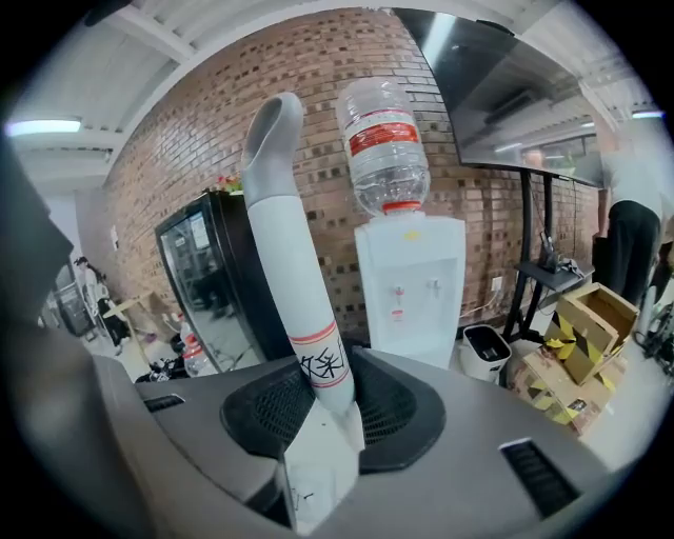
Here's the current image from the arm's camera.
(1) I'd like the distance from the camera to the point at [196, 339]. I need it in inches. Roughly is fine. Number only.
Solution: 25
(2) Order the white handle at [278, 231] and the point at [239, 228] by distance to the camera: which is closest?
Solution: white handle at [278, 231]
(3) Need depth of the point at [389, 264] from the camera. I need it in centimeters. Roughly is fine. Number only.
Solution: 41
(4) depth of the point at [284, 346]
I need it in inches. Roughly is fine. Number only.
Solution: 27
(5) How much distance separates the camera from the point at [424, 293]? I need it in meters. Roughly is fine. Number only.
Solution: 0.43
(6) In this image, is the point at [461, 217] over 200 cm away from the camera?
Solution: No.
